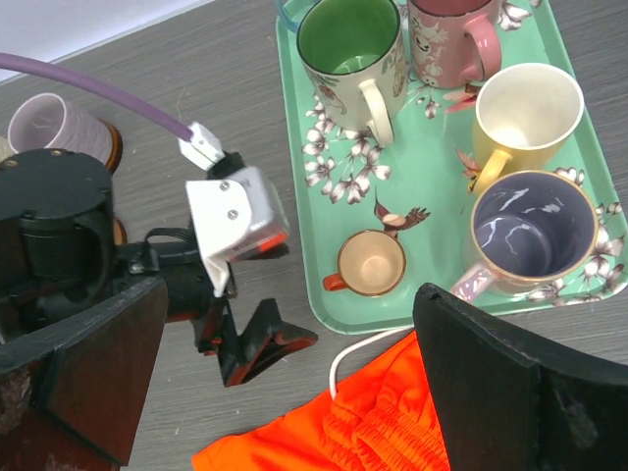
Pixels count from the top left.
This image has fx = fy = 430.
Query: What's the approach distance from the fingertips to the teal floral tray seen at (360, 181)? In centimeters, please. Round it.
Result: 28 cm
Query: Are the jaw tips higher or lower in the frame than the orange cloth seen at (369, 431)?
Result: higher
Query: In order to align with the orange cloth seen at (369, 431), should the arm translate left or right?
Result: right
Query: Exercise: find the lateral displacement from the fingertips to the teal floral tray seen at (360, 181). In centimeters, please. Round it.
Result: right 8 cm
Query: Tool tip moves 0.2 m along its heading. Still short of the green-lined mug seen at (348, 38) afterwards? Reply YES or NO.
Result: YES
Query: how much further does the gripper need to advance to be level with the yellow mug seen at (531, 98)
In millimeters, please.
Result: 261 mm
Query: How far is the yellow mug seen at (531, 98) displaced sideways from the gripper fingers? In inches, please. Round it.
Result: right 9 in
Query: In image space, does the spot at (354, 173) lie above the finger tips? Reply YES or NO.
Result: YES
